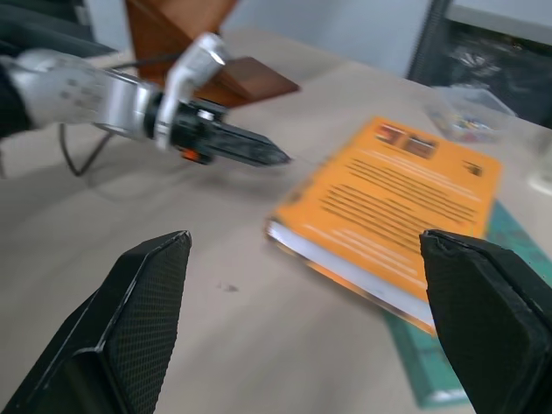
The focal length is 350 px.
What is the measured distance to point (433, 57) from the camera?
2.751 feet

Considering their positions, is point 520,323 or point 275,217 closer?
point 520,323

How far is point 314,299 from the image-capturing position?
295 mm

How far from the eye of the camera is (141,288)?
69mm

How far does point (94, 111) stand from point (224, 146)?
0.392ft

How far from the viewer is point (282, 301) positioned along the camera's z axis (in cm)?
29.2

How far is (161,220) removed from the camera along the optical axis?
34.8cm

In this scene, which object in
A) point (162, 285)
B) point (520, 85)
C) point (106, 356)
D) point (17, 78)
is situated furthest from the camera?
point (520, 85)

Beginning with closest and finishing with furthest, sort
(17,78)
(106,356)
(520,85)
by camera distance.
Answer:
1. (106,356)
2. (17,78)
3. (520,85)

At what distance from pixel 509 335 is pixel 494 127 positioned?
58.3 centimetres

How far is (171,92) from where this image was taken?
0.31m

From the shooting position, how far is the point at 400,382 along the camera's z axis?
247mm

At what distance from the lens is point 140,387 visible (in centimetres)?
6.6

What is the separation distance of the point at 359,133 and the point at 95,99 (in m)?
0.27

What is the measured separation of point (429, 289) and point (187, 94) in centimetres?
28.5

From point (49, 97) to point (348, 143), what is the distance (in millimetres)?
281

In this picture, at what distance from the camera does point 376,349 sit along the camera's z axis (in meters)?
0.27

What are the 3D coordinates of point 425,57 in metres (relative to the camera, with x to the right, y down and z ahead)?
(0.359, -0.359, 0.824)

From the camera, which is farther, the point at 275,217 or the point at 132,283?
the point at 275,217

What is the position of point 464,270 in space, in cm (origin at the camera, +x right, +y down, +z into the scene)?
(4.2, 1.4, 7.7)

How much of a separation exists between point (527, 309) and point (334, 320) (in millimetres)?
233

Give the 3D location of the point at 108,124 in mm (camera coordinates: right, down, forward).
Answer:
(-154, -76, 313)

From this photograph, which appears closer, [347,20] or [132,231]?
[132,231]
